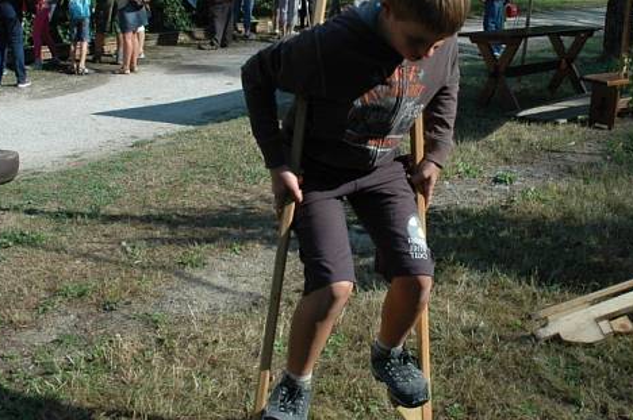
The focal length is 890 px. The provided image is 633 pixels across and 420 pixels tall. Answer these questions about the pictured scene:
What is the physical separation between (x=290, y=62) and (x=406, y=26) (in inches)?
16.3

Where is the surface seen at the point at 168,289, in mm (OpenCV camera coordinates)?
(-786, 421, 4793)

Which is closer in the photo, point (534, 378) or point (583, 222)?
point (534, 378)

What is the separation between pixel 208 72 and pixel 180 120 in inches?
146

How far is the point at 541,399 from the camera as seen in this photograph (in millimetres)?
3616

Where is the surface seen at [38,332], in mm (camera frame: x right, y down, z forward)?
(-1312, 578, 4293)

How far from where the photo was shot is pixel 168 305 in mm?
4585

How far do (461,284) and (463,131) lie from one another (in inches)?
169

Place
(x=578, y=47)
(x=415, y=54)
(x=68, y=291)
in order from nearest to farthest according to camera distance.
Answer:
(x=415, y=54) → (x=68, y=291) → (x=578, y=47)

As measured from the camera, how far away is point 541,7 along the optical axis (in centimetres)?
2593

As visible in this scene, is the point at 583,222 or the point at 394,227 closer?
the point at 394,227

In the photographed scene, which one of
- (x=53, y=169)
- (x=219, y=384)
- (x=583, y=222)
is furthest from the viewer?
(x=53, y=169)

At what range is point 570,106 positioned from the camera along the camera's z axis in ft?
31.0

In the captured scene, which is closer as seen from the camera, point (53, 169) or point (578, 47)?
point (53, 169)

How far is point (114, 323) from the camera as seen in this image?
438 centimetres

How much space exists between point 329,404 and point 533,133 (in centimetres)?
578

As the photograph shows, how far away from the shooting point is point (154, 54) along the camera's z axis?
15.1 metres

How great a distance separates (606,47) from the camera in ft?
45.8

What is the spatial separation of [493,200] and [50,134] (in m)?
4.94

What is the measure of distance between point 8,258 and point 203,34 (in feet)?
40.4

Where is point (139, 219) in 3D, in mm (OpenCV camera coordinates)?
(-1173, 60, 5975)

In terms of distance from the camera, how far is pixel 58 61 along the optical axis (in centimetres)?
1369

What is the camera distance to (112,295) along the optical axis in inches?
184
